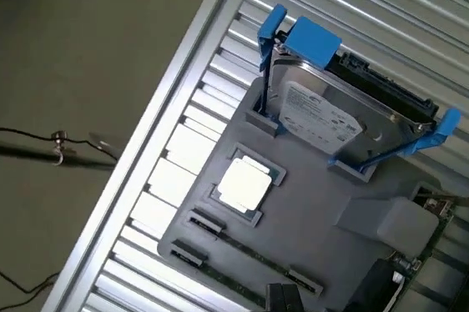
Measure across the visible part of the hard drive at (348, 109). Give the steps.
Real size ≈ 9.7 cm
Endpoints: (271, 63), (406, 144)
Apparent size = sqrt((406 - 271)^2 + (144 - 63)^2) = 157 px
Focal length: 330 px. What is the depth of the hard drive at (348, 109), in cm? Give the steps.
Distance from the camera = focal length * real size / apparent size = 330 * 9.7 / 157 = 20.4 cm
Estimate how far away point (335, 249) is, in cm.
32.6
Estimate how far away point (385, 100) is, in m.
0.18
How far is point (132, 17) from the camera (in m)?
1.19
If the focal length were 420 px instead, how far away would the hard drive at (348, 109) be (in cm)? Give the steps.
Distance from the camera = focal length * real size / apparent size = 420 * 9.7 / 157 = 25.9 cm
